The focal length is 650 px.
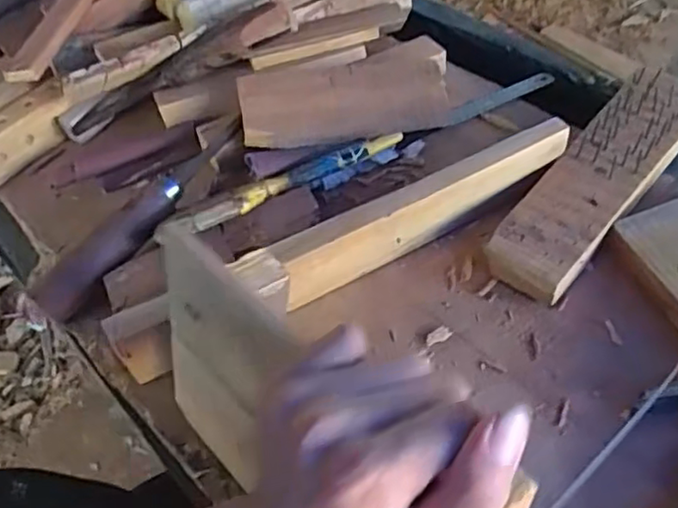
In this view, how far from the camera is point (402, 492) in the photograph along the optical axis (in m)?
0.22

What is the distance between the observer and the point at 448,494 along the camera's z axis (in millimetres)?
221

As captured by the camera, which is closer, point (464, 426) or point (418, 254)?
point (464, 426)

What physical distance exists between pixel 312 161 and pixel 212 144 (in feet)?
0.30

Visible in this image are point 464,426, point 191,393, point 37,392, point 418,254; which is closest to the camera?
point 464,426

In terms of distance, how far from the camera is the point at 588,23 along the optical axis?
1807mm

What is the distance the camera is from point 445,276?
1.553ft

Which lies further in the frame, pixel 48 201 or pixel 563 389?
pixel 48 201

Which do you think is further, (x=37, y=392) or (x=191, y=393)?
(x=37, y=392)

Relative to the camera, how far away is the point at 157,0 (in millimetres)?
652

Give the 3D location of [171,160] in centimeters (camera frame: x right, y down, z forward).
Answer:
(-14.7, -8.2, 58.2)

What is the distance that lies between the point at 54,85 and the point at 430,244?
0.39 metres

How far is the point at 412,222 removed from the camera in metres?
0.47

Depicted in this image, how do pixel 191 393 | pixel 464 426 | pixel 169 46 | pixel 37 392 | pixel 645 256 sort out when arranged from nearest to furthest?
pixel 464 426 → pixel 191 393 → pixel 645 256 → pixel 169 46 → pixel 37 392

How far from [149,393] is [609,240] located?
337 millimetres

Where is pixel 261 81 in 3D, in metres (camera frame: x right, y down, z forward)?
(-0.066, -0.147, 0.561)

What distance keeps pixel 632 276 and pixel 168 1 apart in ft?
1.64

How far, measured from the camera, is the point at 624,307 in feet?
1.42

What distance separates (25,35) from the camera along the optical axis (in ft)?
2.13

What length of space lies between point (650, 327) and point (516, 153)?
15.5 cm

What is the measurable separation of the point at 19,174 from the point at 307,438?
0.47 m

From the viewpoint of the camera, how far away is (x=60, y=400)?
1253 millimetres

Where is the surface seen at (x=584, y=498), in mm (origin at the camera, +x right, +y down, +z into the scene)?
(140, 140, 365)
